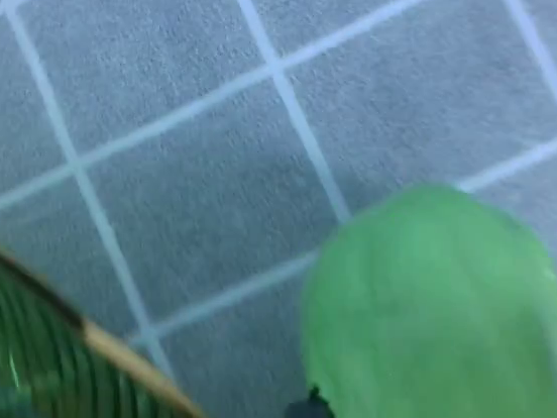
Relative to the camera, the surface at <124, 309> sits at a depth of twenty centimetres.
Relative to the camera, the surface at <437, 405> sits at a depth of fourteen centimetres.
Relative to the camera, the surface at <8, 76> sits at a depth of twenty centimetres.
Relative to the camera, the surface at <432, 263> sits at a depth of fifteen centimetres.
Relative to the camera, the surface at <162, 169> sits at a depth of twenty centimetres.
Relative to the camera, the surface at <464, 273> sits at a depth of fifteen centimetres.
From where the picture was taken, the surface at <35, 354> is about seventeen centimetres away.
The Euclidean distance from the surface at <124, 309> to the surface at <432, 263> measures eight centimetres.
